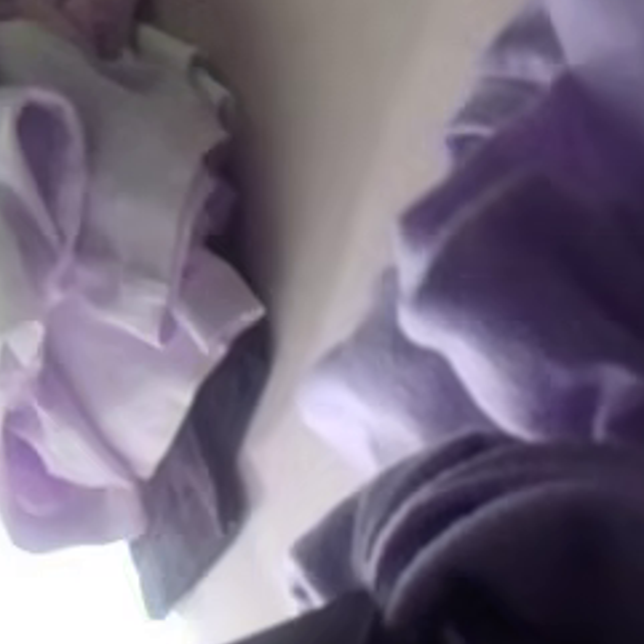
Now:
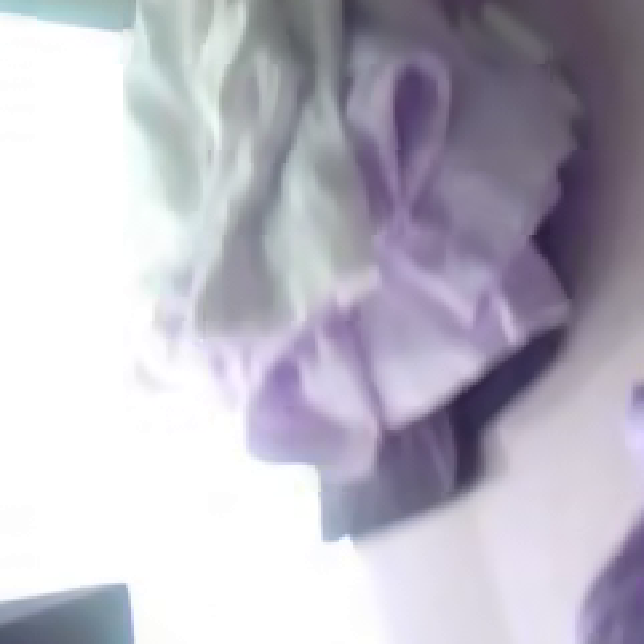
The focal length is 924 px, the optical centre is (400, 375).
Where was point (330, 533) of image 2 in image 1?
[154, 610]
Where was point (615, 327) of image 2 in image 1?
[314, 310]
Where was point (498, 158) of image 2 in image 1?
[138, 170]
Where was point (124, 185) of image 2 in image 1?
out of view
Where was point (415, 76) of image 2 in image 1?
[37, 114]
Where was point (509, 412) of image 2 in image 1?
[250, 433]
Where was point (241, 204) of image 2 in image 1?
out of view
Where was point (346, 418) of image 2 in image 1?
[94, 481]
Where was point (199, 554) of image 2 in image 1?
out of view
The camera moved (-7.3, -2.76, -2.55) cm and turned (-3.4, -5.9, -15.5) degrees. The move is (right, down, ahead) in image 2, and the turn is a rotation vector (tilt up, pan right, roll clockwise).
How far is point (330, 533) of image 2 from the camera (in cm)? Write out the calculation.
In image 1: (154, 610)
Lens distortion: too large to triangulate
Estimated depth ~ 55.5 cm
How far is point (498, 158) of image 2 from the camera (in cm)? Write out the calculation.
In image 1: (138, 170)
Lens distortion: too large to triangulate
Estimated depth ~ 34.6 cm
